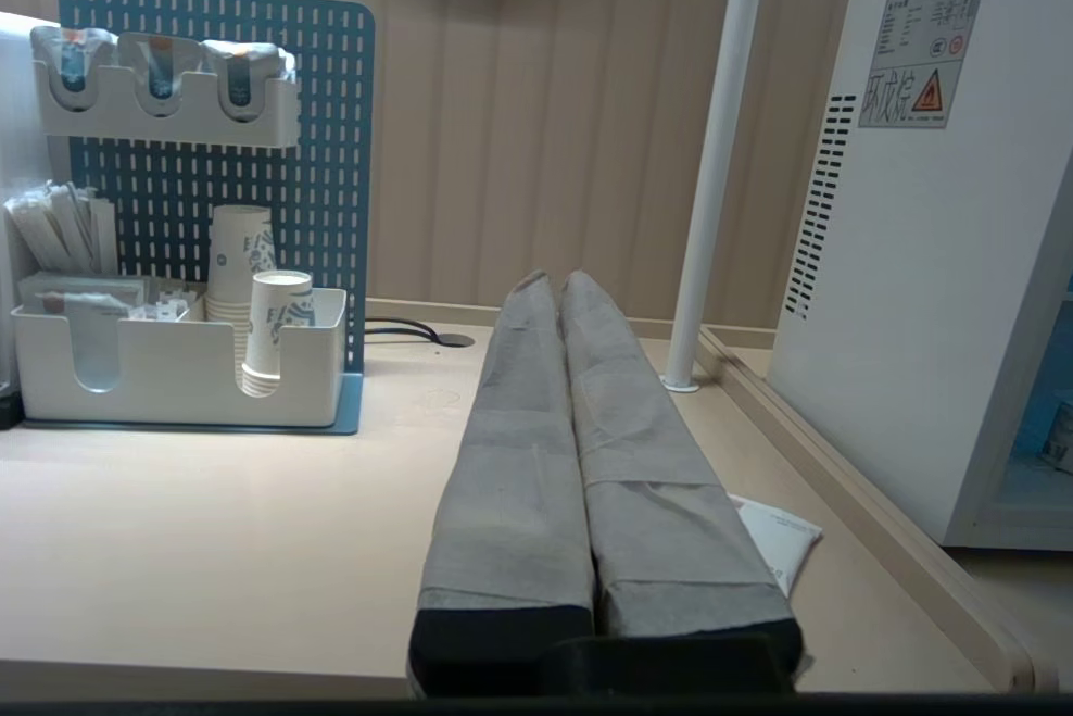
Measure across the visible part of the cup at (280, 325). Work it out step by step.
Physical size: about 9.8 cm
Edges: (275, 376), (287, 270)
Size in the image = sqrt((287 - 275)^2 + (376 - 270)^2) = 107 px
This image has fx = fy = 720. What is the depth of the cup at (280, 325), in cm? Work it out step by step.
Depth = focal length * physical size / size in the image = 720 * 9.8 / 107 = 65.9 cm
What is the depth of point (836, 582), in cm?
52.0
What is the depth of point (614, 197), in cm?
102.2
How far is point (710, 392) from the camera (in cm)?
87.6
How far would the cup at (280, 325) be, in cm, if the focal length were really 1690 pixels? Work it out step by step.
Depth = focal length * physical size / size in the image = 1690 * 9.8 / 107 = 154.8 cm
